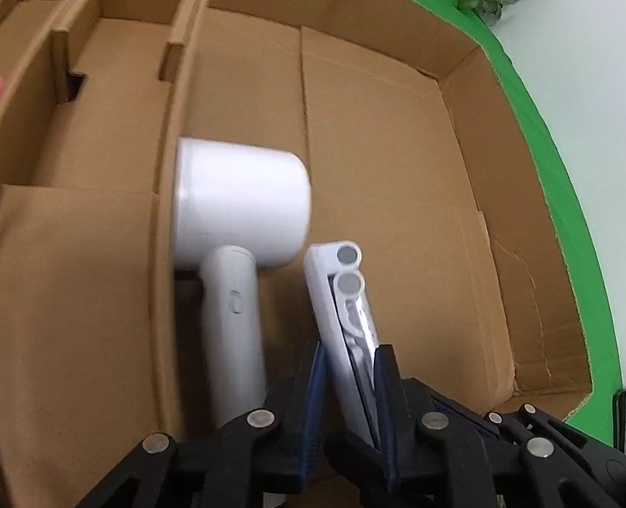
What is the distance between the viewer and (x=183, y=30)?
14.1 centimetres

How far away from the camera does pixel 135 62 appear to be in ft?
0.499

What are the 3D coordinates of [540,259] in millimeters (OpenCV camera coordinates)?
(190, 4, 244)

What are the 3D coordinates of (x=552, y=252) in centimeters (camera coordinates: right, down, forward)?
(19.5, -0.2, 23.5)

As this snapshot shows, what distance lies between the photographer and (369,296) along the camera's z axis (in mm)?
212

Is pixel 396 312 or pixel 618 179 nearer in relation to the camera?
pixel 396 312

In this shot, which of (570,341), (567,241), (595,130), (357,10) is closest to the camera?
(570,341)

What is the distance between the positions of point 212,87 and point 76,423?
21.0cm

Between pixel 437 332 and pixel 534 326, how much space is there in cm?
10.2

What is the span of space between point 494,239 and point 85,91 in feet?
1.090

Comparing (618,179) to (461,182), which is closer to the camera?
(461,182)

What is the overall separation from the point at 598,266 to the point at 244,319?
2.214ft

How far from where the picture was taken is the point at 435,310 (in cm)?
23.4

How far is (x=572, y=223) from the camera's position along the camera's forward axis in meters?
0.473

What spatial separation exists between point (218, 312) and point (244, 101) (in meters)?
0.154

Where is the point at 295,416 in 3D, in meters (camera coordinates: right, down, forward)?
(-0.005, 0.041, 0.081)

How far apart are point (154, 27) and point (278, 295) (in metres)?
0.182

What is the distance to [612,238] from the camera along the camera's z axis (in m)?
0.473

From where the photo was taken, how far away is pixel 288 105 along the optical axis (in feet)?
0.774

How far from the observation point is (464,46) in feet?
0.976

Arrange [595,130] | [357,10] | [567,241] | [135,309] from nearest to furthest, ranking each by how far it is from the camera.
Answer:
[135,309], [357,10], [567,241], [595,130]

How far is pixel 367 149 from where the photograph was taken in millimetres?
255

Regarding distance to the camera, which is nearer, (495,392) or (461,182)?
(495,392)
